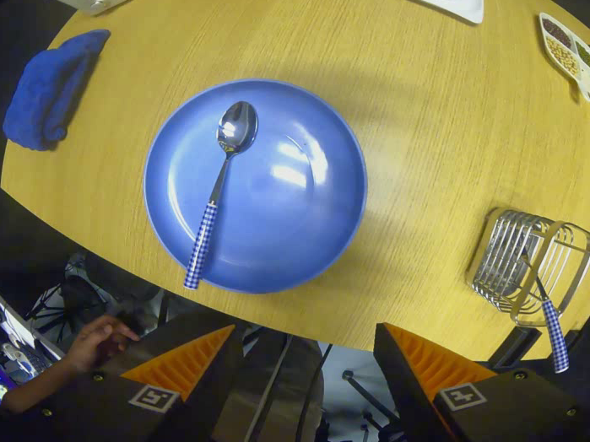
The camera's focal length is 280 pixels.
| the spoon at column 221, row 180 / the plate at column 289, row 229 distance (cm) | 7.9 |
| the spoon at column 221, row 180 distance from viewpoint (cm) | 23.4 |
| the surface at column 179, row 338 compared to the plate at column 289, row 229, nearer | plate at column 289, row 229 |
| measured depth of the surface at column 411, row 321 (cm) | 26.4 |
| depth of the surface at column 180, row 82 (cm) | 24.2 |
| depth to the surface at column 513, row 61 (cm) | 19.1 |
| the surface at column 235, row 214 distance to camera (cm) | 25.1 |
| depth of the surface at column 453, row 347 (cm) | 26.5 |
